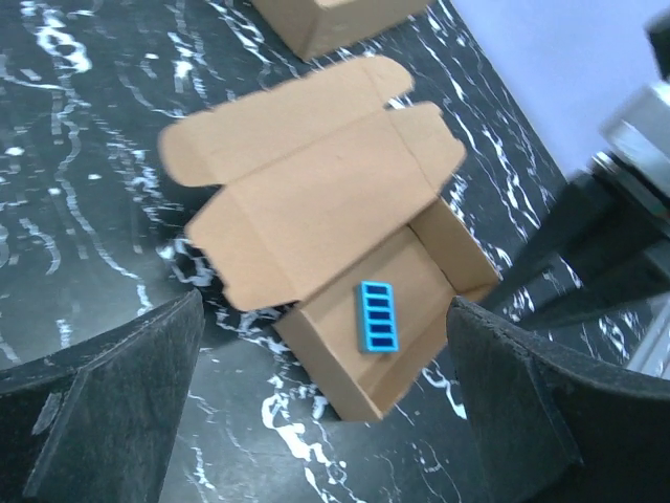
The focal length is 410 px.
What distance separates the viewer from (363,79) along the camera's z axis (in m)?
0.353

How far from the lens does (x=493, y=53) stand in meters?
0.613

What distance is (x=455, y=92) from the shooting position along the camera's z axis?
53.3 cm

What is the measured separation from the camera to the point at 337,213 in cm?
30.5

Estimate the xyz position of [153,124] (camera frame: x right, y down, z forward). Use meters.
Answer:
(-0.138, -0.103, 0.323)

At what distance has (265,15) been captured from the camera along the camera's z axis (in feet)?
1.367

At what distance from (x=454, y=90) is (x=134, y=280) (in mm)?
455

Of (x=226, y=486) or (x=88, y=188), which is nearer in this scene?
(x=226, y=486)

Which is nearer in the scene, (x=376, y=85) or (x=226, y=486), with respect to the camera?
(x=226, y=486)

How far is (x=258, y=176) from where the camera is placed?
28.0 cm

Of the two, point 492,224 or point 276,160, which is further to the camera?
point 492,224

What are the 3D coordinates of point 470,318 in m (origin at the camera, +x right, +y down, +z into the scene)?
(0.043, 0.019, 0.124)

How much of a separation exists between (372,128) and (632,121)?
0.685ft

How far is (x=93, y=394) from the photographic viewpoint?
8.1 cm

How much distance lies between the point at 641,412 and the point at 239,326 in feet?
0.877

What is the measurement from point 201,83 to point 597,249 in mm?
328

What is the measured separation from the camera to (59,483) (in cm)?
7.2

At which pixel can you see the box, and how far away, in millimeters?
[314,199], 298 millimeters
